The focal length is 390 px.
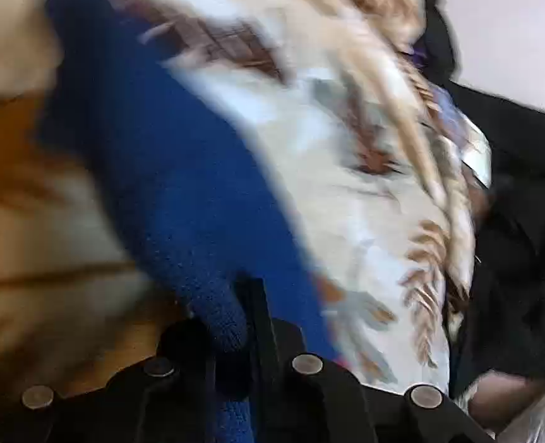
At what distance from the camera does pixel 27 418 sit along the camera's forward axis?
58mm

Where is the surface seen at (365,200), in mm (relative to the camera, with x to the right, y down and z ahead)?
(69, -15, 281)

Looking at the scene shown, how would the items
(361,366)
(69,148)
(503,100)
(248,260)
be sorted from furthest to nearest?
1. (503,100)
2. (361,366)
3. (248,260)
4. (69,148)

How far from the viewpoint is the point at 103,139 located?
93 millimetres

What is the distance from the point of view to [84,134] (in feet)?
0.310

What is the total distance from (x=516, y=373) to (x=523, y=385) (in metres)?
0.071

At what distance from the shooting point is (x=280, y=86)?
0.722ft

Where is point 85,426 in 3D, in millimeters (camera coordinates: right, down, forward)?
(-36, 42, 63)

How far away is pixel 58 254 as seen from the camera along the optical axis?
0.090 meters

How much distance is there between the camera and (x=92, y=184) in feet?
0.319

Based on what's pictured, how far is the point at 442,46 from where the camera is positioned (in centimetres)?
55.7

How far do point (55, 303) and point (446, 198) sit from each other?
396 millimetres

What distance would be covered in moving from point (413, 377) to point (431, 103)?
0.319 metres

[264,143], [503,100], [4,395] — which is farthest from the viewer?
[503,100]

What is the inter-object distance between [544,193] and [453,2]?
430mm

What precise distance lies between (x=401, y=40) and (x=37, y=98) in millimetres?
414

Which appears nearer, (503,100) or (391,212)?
(391,212)

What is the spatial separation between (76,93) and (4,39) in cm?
3.3

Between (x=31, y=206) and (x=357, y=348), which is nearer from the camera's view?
(x=31, y=206)

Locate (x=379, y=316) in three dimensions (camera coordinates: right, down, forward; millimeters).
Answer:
(77, 68, 264)

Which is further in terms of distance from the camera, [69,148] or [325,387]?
[69,148]

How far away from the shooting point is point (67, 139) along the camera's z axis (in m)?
0.095

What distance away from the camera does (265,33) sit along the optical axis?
222 mm
